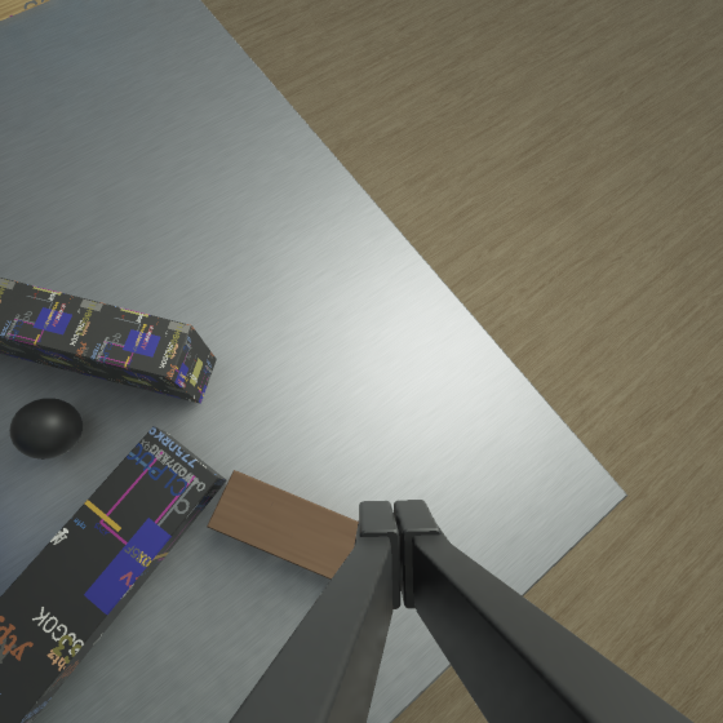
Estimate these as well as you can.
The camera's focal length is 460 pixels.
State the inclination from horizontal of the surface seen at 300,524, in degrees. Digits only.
0
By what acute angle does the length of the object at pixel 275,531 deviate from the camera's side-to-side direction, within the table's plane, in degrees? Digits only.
22
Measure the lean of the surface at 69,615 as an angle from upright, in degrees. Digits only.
90
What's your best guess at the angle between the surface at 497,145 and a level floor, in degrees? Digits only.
0
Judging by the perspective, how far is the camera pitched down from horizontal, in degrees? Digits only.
72
